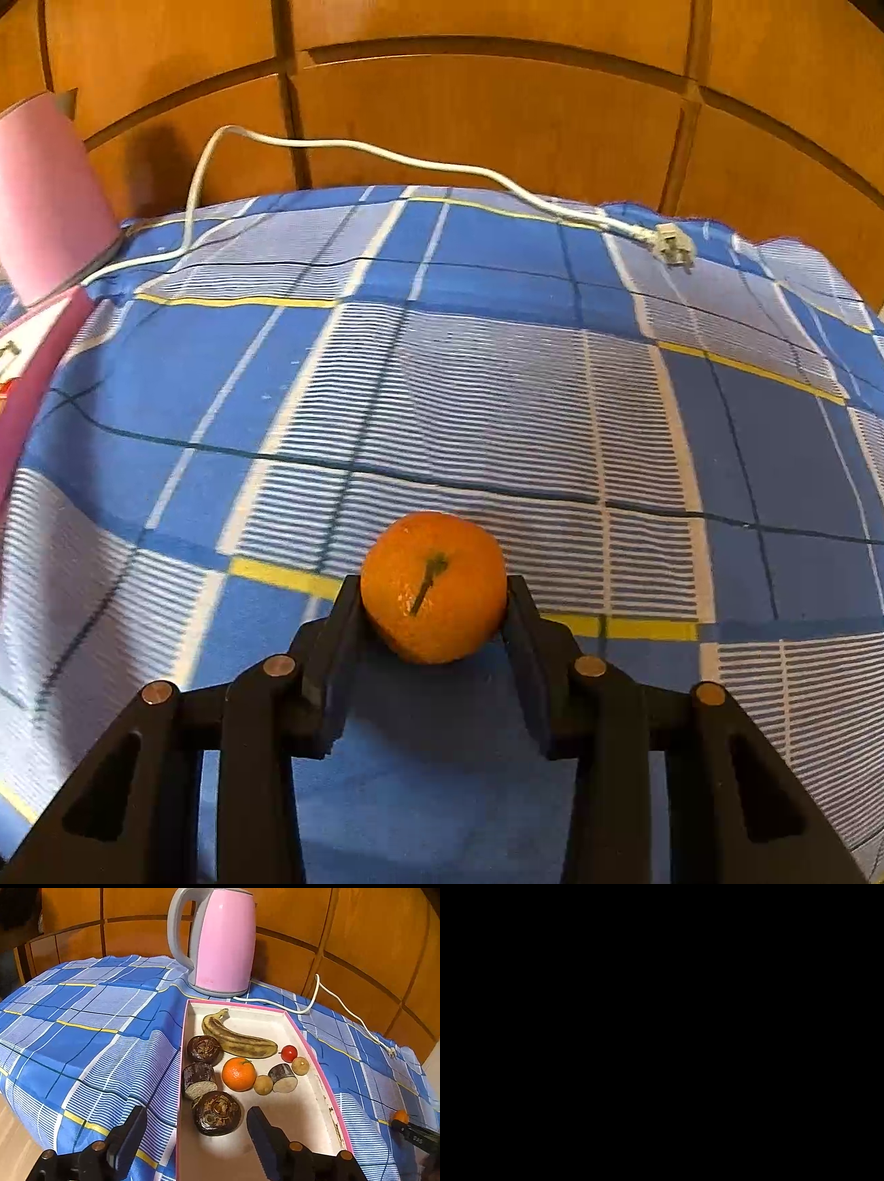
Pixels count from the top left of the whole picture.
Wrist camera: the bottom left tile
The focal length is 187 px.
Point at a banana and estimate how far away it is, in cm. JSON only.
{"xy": [236, 1039], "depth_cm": 24.1}
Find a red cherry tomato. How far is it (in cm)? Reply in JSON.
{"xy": [289, 1053], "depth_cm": 24.4}
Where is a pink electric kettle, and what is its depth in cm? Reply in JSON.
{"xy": [218, 938], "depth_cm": 29.2}
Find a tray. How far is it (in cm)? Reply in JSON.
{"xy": [304, 1110], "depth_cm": 20.0}
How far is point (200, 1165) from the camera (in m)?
0.151
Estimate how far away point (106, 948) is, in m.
0.586
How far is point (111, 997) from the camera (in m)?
0.361
